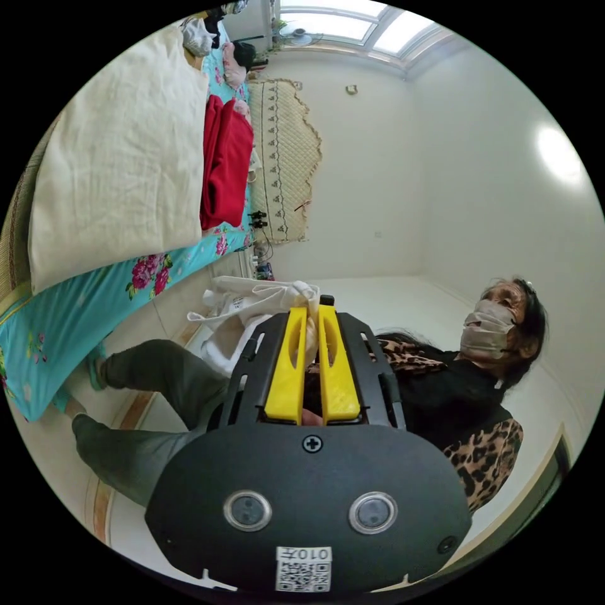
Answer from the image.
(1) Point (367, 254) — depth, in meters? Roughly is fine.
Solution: 1.81 m.
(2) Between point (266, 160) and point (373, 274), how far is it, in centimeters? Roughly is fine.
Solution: 162 cm.
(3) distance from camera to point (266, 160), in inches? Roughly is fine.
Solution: 47 in.
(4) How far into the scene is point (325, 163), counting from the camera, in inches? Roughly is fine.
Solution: 51 in.
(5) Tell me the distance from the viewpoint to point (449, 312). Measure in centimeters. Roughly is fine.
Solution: 119 cm.
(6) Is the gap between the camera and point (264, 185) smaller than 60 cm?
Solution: No.
